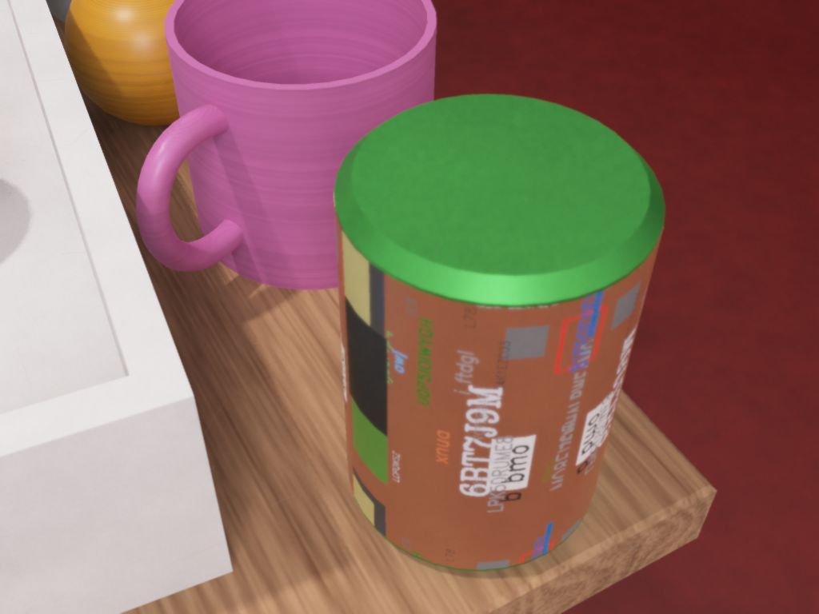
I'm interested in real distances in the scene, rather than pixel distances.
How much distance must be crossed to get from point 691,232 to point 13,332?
4.497 ft

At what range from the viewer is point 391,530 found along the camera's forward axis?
0.26 metres

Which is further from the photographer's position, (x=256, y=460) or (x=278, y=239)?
(x=278, y=239)

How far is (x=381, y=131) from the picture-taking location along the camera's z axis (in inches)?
8.81

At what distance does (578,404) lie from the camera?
0.719 ft

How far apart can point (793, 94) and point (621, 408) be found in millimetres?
1743

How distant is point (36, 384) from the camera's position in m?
0.31

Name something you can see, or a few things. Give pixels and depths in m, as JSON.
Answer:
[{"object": "mug", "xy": [277, 127], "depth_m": 0.296}]

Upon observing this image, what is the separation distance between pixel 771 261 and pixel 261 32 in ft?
4.28

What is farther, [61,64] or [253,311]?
[253,311]

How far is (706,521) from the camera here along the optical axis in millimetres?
1165

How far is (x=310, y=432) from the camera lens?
29.9 cm

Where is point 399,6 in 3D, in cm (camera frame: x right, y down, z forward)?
(-0.4, -10.8, 34.4)

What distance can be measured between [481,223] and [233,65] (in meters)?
0.20

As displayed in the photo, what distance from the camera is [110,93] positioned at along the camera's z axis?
383mm

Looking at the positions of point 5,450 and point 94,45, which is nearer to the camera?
point 5,450

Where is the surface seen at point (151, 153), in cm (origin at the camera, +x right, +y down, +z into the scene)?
(-7.7, -4.6, 28.7)

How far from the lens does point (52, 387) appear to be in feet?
1.00
